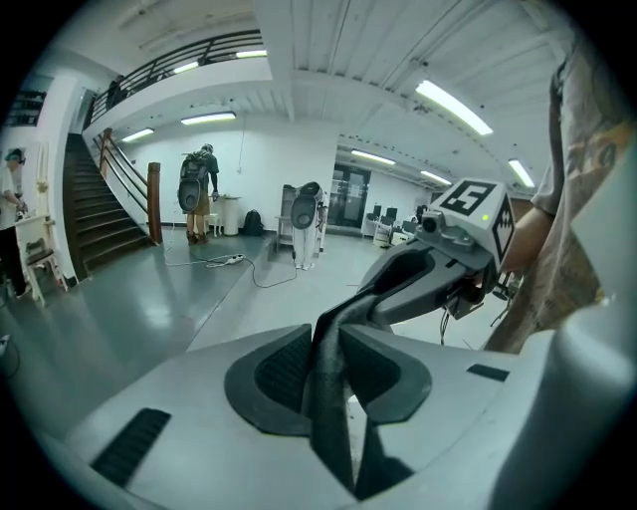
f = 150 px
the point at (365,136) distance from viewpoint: 3.13 meters.
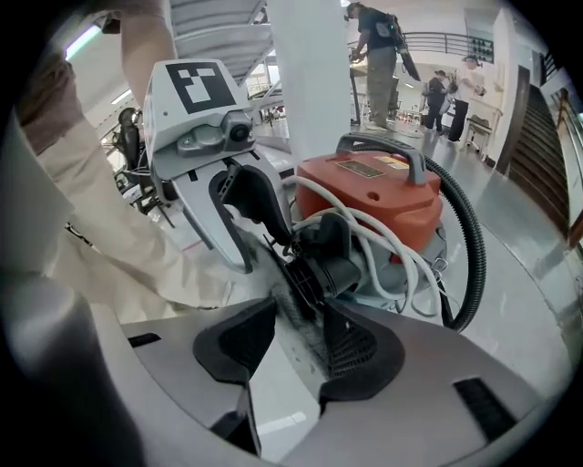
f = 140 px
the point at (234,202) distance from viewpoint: 0.17 meters.
